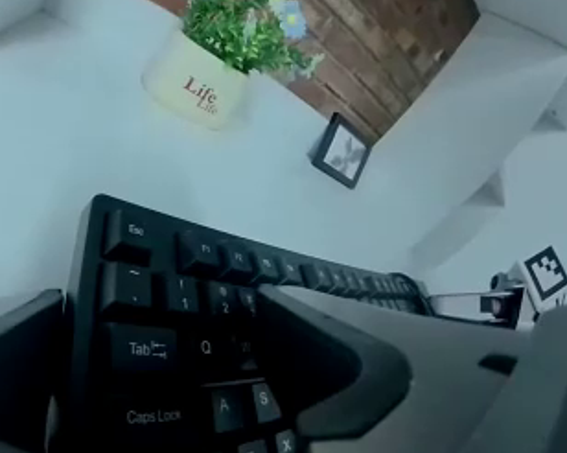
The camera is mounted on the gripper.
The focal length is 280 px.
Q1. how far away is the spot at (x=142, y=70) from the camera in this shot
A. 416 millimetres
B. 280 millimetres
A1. B

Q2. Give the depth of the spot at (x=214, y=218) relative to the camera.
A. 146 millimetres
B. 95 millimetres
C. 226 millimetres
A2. C

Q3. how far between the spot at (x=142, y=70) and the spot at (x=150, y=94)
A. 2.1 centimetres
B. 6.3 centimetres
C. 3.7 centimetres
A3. B

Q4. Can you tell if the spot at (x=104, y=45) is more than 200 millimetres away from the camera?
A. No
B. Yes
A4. B

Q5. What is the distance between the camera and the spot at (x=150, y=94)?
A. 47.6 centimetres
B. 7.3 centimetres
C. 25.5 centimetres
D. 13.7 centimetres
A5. C

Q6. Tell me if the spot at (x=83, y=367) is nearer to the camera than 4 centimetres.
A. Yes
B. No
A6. B

